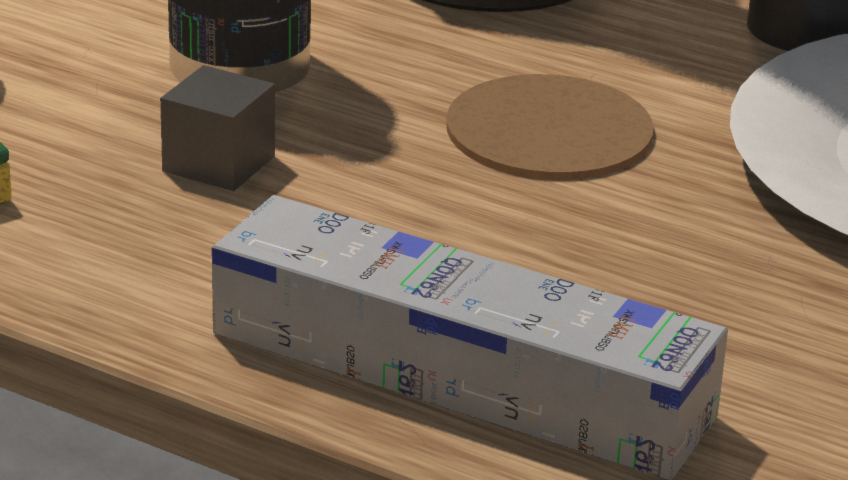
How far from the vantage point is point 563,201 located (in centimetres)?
102.3

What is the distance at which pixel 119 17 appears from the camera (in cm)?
116.3

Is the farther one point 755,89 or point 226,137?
point 755,89

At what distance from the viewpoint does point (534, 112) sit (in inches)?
42.66

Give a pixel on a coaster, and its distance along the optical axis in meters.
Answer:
(549, 127), 1.071 meters

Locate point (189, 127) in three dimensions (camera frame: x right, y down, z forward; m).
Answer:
(-0.101, -0.048, 1.015)

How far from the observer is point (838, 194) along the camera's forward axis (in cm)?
101.4

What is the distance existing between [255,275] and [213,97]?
141 millimetres

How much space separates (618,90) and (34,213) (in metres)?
0.282

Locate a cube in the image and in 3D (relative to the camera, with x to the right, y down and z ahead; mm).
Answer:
(218,127), at (-87, -48, 1008)

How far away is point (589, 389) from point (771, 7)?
362mm

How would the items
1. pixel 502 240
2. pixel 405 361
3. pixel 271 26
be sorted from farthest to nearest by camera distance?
1. pixel 271 26
2. pixel 502 240
3. pixel 405 361

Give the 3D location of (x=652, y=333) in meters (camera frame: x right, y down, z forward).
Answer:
(0.083, 0.034, 0.861)

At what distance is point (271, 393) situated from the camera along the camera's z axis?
2.924 feet

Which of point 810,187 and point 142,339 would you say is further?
point 810,187

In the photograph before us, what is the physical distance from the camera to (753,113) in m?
1.069

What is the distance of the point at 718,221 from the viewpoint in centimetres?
101.2

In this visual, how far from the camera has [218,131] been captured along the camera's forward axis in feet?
3.310

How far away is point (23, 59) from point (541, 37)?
25.1cm
